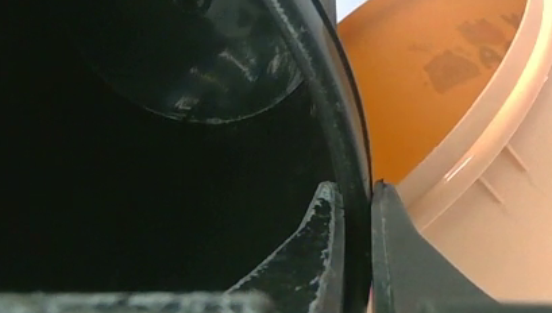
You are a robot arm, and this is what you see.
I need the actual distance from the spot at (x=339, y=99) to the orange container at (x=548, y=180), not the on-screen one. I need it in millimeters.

roughly 188 mm

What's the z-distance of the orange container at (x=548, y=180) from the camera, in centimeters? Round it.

roughly 26 cm

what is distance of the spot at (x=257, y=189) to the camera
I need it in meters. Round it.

roughly 0.23 m

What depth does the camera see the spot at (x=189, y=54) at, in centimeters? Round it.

roughly 24 cm

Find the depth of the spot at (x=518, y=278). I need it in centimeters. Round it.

roughly 26 cm

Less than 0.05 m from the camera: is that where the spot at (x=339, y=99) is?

no

